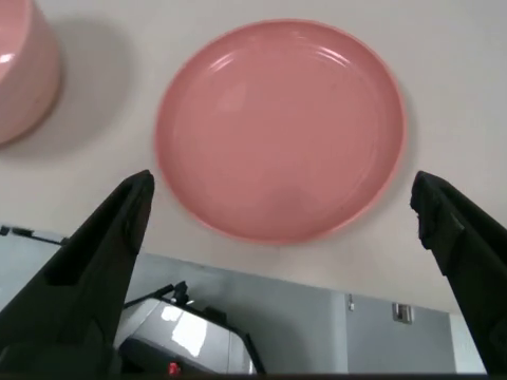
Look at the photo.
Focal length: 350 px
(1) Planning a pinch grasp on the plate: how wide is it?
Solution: 170 mm
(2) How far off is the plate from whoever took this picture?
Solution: 263 mm
